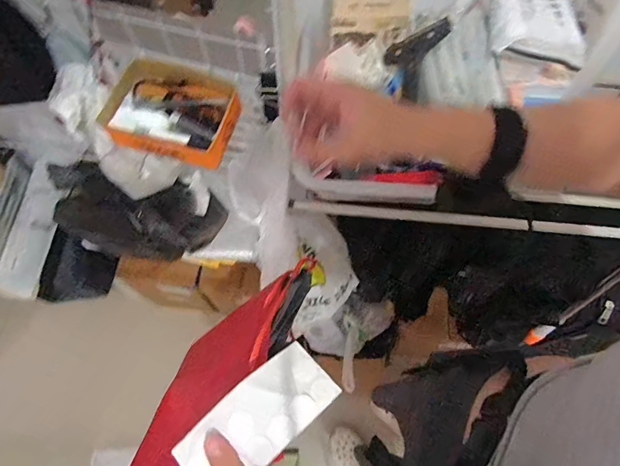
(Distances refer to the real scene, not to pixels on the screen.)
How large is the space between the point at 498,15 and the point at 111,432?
1.713 meters

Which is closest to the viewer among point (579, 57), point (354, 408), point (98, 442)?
point (579, 57)

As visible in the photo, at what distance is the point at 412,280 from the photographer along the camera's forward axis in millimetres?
829

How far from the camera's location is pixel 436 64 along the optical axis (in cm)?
51.5

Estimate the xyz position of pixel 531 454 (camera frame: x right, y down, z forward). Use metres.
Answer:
(0.154, 0.154, 0.273)

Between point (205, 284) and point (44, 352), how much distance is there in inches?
27.51

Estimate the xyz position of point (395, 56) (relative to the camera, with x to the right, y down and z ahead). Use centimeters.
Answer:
(12.2, -25.3, 56.1)

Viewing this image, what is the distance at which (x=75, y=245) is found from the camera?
96.5 cm

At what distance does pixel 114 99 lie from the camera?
1.958ft

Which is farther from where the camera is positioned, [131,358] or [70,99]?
[131,358]

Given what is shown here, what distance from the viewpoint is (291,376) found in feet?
1.017

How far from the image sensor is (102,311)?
1.478 m

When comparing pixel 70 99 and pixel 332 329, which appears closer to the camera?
pixel 70 99

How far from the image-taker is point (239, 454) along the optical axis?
0.288m

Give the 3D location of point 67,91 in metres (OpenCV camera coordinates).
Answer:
(-0.384, -0.224, 0.620)

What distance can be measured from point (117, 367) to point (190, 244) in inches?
34.10

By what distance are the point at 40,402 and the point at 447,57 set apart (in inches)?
63.65

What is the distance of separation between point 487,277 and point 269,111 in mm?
528

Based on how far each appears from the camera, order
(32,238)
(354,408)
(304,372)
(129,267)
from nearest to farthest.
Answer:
(304,372) < (32,238) < (129,267) < (354,408)

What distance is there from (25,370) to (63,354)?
0.384 feet

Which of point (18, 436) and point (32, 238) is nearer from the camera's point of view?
point (32, 238)

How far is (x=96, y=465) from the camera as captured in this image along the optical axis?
1331mm

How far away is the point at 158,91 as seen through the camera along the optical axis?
60.0 cm
